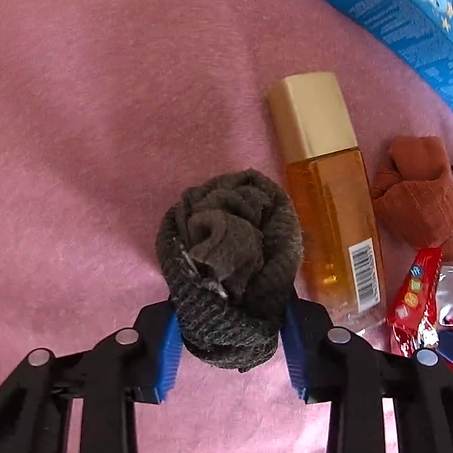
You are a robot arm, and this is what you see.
How wide is the grey rolled sock at <228, 265>, for grasping purposes? Reply in plain English.
Answer:
The breadth of the grey rolled sock at <228, 265> is about 1.8 inches.
Report the depth value at the pink bed at <35, 99>. Reply in plain English.
Answer:
From the lens, the pink bed at <35, 99> is about 4.0 inches away.
Range to the amber bottle at <329, 192>? Reply in plain English.
Answer:
In camera coordinates, the amber bottle at <329, 192> has a depth of 4.3 inches.
Give me the range from the camera to the grey rolled sock at <228, 265>. Reply in plain English.
Answer:
Relative to the camera, the grey rolled sock at <228, 265> sits at a depth of 3.3 inches.
